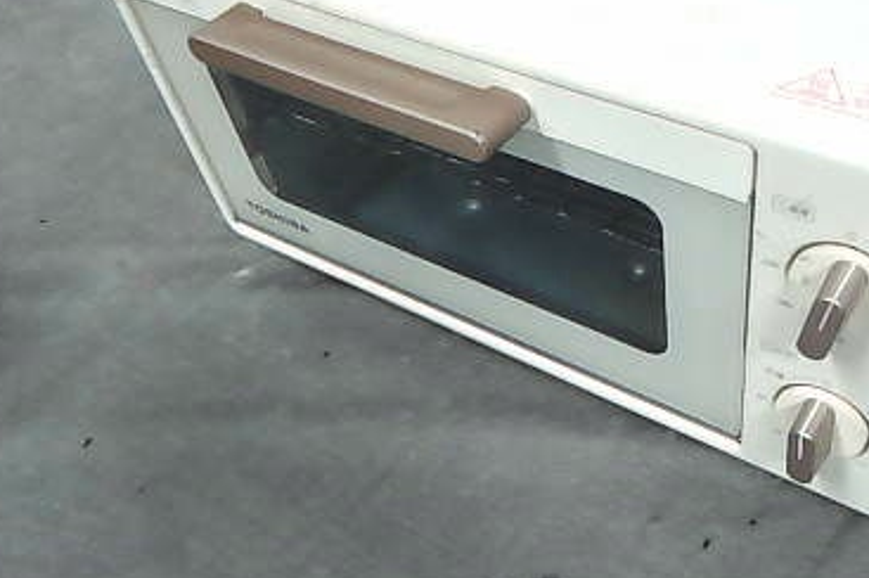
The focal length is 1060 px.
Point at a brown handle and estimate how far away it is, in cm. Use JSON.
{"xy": [443, 114], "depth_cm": 35.5}
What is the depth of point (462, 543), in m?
0.47
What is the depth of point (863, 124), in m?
0.31
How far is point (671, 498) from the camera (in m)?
0.47
